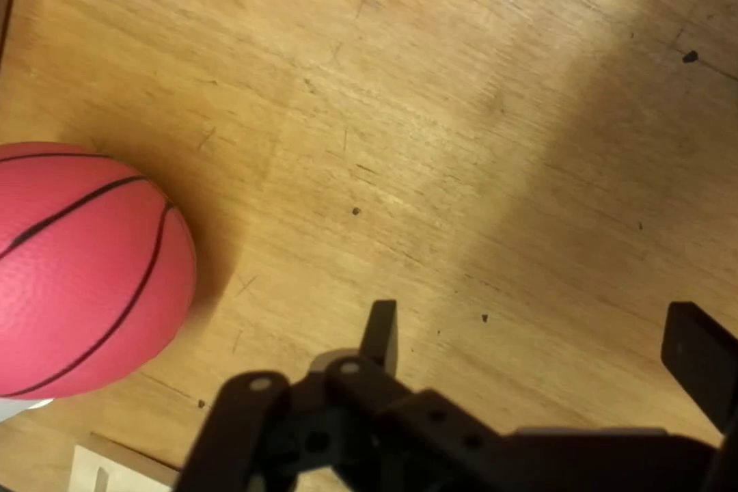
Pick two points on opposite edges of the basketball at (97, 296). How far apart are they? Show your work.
Real size ≈ 10.6 cm
Edge pixels: (97, 155), (97, 389)
Size in pixels = 389 − 155 = 234 px
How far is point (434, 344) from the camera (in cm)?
28.8
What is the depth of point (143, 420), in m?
0.334
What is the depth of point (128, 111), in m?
0.278
